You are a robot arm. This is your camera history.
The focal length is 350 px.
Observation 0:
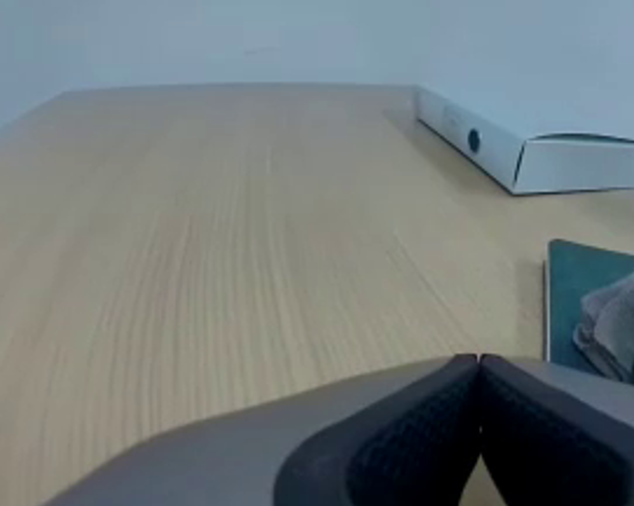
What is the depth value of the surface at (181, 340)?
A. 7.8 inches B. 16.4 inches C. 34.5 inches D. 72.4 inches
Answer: A. 7.8 inches
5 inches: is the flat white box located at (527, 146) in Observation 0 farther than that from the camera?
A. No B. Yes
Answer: B. Yes
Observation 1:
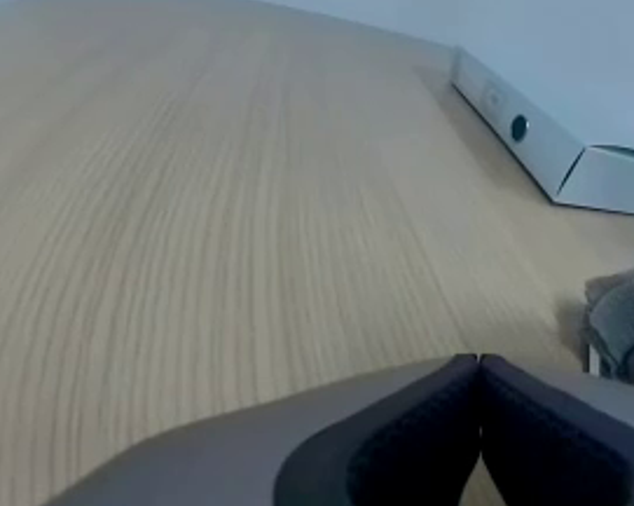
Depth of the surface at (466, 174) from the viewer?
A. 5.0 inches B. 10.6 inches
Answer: B. 10.6 inches
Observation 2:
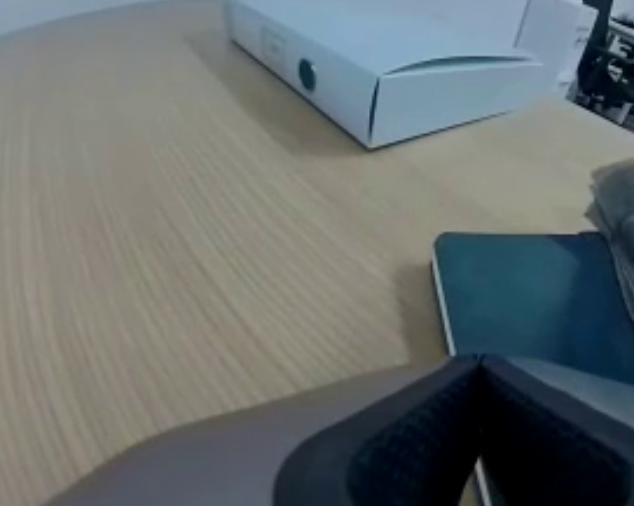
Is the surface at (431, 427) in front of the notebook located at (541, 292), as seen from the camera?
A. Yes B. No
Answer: A. Yes
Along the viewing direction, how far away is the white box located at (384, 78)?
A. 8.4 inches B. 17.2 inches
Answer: A. 8.4 inches
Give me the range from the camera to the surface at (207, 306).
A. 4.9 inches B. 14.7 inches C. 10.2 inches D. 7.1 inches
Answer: D. 7.1 inches
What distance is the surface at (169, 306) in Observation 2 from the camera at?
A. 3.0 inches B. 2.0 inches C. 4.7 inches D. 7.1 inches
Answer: D. 7.1 inches
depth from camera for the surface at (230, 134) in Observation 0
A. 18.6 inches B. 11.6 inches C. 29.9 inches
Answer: A. 18.6 inches
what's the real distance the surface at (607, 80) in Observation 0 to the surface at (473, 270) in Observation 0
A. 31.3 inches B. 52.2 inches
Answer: B. 52.2 inches
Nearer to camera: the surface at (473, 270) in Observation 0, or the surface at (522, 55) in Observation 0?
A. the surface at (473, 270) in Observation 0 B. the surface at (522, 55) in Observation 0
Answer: A. the surface at (473, 270) in Observation 0
